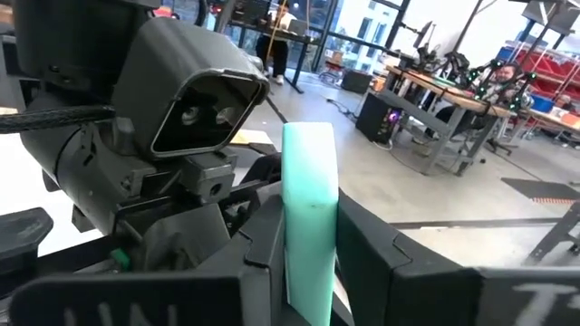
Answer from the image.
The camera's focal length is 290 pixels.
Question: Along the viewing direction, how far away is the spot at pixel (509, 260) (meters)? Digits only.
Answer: 2.165

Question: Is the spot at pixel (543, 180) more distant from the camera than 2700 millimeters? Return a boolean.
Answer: true

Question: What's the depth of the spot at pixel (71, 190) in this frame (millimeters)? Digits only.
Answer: 136

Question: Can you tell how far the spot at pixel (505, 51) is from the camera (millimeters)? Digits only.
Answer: 4195

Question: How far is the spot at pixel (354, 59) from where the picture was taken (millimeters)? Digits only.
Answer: 5467

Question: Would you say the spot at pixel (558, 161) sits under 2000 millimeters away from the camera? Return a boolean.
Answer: false

